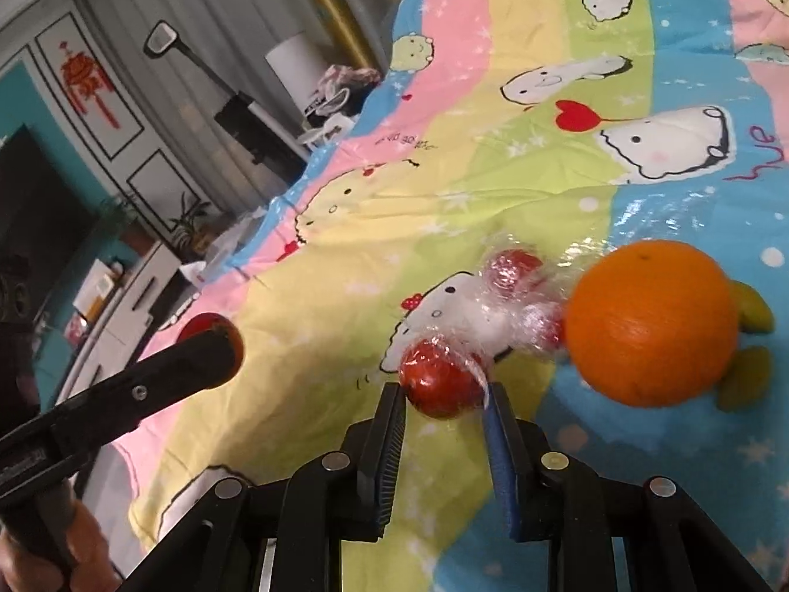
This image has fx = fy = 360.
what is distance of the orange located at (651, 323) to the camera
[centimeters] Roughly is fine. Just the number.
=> 9
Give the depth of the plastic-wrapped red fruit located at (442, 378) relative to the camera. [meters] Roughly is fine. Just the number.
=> 0.12
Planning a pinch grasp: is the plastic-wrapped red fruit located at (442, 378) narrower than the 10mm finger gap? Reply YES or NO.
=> NO.
